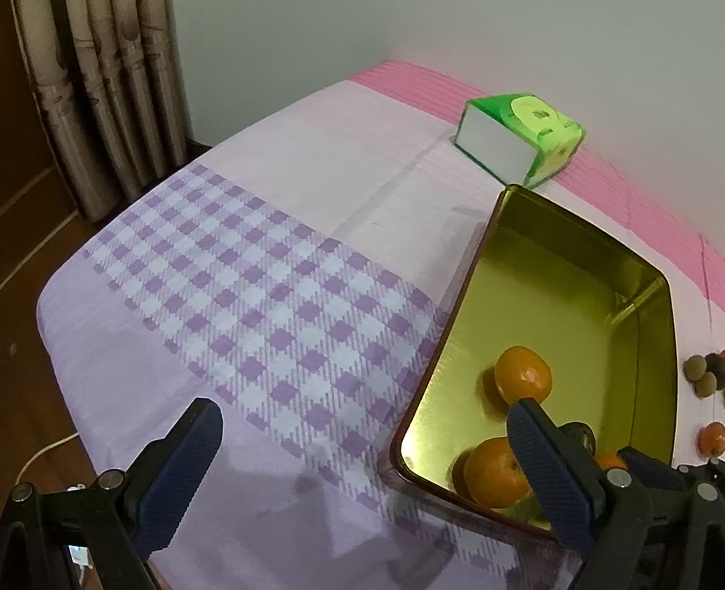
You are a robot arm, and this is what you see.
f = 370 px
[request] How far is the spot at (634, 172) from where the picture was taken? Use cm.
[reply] approximately 40.6 cm
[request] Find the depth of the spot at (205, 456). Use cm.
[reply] approximately 9.1 cm
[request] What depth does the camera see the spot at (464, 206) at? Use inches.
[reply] approximately 12.3 in
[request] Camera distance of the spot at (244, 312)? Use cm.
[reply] approximately 23.0 cm
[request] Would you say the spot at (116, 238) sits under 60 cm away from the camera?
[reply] yep
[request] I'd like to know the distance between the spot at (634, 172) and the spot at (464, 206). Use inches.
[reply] approximately 13.3 in
